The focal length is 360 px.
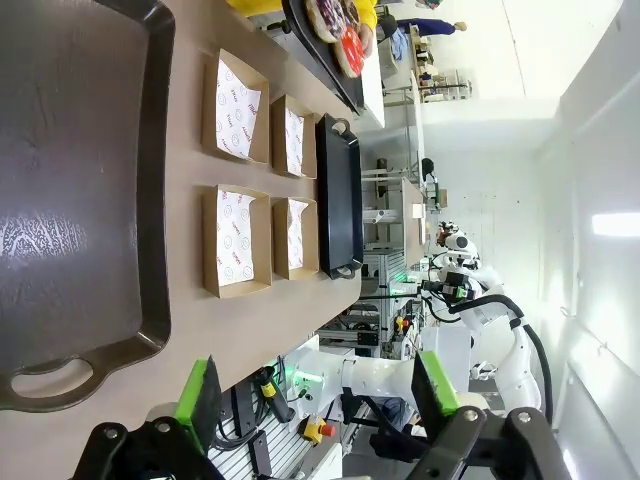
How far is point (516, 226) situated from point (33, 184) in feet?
15.719

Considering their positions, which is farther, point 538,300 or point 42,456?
point 538,300

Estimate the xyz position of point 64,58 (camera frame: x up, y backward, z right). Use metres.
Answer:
(0.173, -0.244, -0.236)

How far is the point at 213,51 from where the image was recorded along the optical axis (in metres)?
0.457

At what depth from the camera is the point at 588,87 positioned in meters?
2.582

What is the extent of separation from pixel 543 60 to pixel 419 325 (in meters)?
3.558

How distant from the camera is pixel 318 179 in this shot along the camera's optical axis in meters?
0.808

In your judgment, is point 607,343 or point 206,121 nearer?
point 206,121

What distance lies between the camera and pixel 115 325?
316mm

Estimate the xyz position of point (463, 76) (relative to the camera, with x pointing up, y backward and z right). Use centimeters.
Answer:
(215.0, -403.1, 183.9)

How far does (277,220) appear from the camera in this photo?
62.2cm

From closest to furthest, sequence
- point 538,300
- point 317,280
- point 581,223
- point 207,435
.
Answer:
point 207,435
point 317,280
point 581,223
point 538,300

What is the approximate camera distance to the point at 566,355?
124.47 inches

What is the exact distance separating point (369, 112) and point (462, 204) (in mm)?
3426

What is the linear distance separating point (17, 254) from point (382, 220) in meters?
2.744

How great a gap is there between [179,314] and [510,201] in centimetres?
461.5

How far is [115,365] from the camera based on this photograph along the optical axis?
0.950 feet

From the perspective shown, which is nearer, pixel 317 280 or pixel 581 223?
pixel 317 280

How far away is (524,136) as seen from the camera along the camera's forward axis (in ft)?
12.744

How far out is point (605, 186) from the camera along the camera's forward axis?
2.504 meters

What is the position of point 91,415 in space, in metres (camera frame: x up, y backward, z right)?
(-0.165, -0.274, -0.220)

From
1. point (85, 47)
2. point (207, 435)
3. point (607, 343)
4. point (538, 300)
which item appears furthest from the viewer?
point (538, 300)

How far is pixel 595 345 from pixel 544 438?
11.862ft
